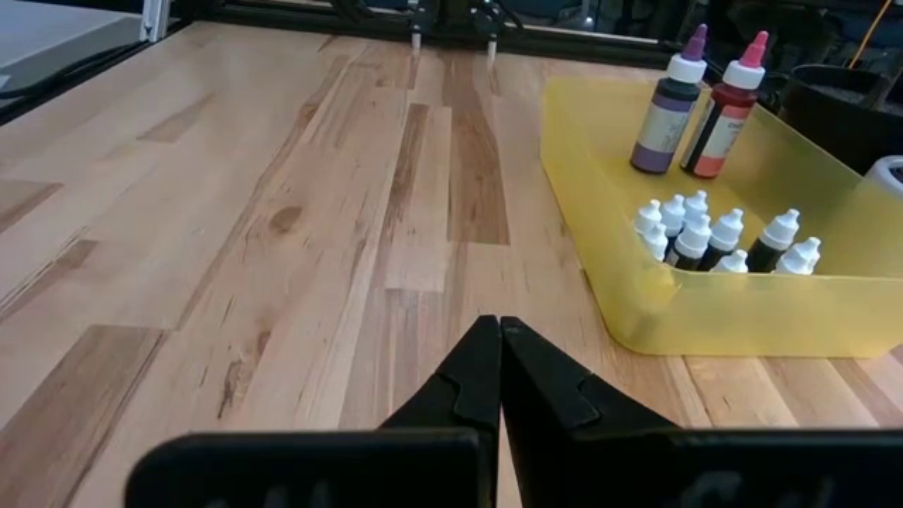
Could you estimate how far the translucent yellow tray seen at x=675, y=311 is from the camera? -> 0.225 meters
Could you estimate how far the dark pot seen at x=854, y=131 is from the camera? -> 0.315 meters
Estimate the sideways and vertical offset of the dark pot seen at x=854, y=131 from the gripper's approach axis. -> 0.268 meters to the right, 0.026 meters up
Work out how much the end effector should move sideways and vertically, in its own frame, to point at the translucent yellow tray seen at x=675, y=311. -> 0.099 meters to the right, 0.049 meters down
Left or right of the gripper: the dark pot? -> right
